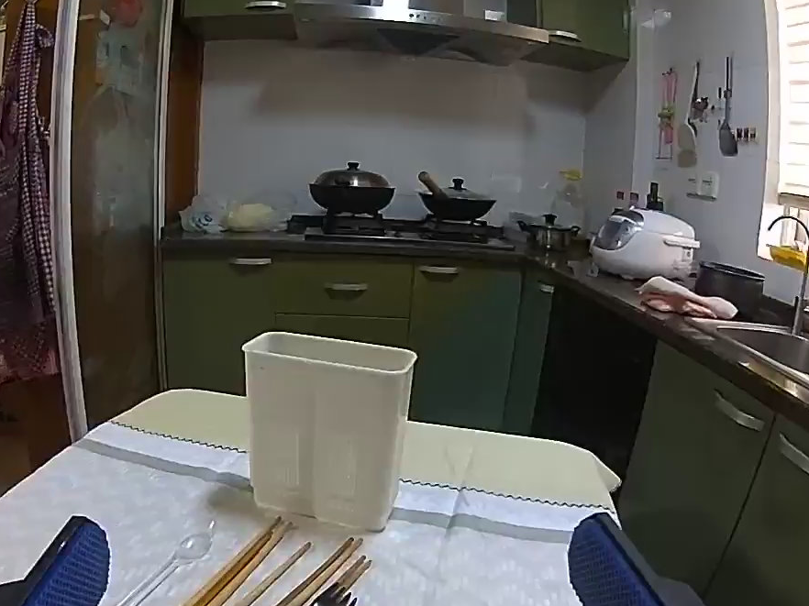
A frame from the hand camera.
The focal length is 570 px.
Query: Quick check: how far is the white utensil holder located at x=327, y=402 from the chopstick located at x=236, y=564? Round it.
Result: 16 cm.
Query: Width across the white utensil holder, please. Round it.
Result: 14 cm.
